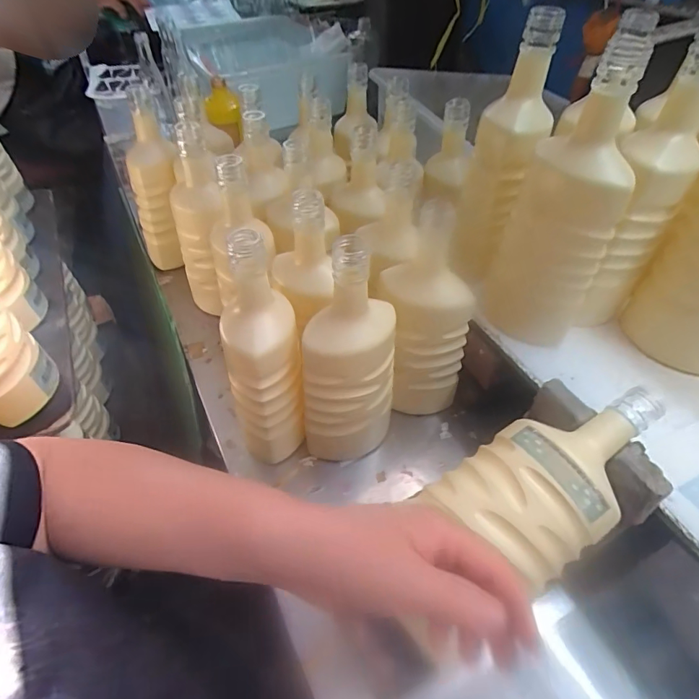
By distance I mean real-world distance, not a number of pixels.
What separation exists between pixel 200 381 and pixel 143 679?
356 mm

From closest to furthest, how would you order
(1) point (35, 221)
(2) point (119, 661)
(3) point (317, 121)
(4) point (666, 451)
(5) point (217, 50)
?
(2) point (119, 661)
(4) point (666, 451)
(3) point (317, 121)
(1) point (35, 221)
(5) point (217, 50)

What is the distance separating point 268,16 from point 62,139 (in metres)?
0.619

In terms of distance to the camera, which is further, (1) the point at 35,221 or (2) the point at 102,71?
(2) the point at 102,71

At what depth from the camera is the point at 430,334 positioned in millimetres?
454

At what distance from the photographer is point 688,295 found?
1.347 feet

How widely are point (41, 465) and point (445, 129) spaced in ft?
1.810

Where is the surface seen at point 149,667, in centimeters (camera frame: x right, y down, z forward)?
(-11.7, 18.5, 26.3)

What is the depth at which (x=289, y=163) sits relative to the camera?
48.0cm

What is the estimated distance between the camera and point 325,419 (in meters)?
0.449

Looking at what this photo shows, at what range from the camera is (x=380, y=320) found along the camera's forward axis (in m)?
0.394

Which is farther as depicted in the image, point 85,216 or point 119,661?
point 85,216

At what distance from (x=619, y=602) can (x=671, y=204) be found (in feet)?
1.157

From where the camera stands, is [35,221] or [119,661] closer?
[119,661]

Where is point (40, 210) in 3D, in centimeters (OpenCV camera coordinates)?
(-51.3, -23.0, 75.0)

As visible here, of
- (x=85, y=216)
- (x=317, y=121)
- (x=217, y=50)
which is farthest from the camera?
(x=85, y=216)

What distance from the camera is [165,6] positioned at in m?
1.050

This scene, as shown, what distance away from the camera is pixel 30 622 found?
0.780 feet

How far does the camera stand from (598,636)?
0.392 m

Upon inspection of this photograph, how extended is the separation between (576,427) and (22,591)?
0.385 m

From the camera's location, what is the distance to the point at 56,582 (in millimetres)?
265

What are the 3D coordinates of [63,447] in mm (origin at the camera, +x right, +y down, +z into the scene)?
(-209, 71, 330)
